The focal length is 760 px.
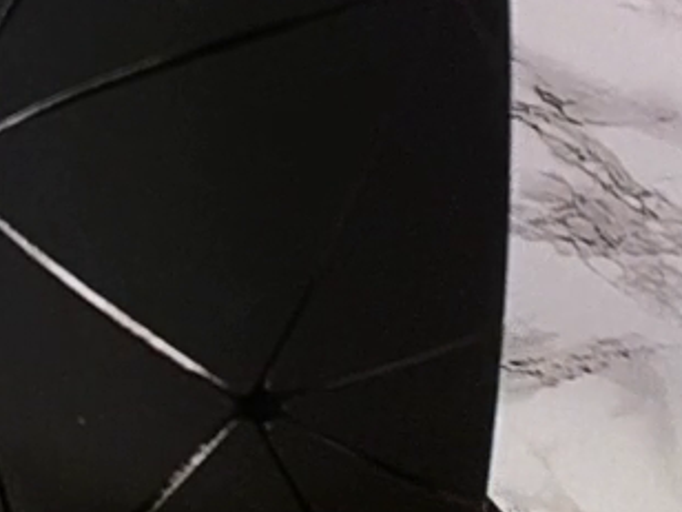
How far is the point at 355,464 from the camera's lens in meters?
0.07

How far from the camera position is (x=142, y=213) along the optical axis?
66 millimetres

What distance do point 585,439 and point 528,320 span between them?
48mm

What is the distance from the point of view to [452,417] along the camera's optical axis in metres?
0.07

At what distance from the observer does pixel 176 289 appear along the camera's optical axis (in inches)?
2.64

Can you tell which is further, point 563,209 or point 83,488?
point 563,209

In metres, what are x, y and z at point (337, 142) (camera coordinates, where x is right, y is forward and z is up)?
(0.000, 0.065, 0.010)

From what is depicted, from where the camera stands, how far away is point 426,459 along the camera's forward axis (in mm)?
72

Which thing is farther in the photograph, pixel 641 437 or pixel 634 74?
pixel 634 74

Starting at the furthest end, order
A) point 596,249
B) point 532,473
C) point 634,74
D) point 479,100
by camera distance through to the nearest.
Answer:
point 634,74 → point 596,249 → point 532,473 → point 479,100

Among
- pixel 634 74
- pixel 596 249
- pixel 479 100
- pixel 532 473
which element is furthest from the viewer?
pixel 634 74

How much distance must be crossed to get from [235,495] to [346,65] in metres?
0.04

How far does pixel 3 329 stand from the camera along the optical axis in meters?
0.07

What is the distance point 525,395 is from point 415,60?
0.22m

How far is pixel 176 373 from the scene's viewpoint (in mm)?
69

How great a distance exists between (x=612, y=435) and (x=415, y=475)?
20.8cm

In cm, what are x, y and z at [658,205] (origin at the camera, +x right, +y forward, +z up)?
(12.4, 28.0, 1.6)

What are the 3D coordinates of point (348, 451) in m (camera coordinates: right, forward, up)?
(0.001, 0.071, -0.018)

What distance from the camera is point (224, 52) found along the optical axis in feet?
0.21

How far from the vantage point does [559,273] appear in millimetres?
275

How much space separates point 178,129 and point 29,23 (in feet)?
0.06

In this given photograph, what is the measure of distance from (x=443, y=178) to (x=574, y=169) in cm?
23.7
